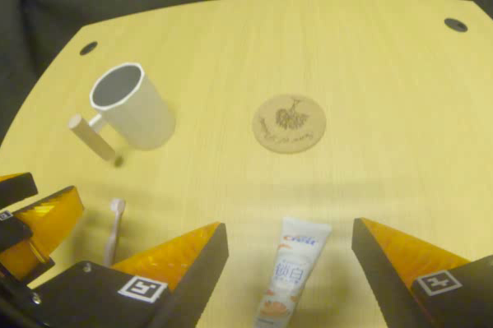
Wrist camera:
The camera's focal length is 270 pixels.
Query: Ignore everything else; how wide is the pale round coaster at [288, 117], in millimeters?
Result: 91 mm
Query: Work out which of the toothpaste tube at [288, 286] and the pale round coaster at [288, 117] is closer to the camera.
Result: the toothpaste tube
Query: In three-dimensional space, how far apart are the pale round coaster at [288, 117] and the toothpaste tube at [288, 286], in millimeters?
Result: 225 mm
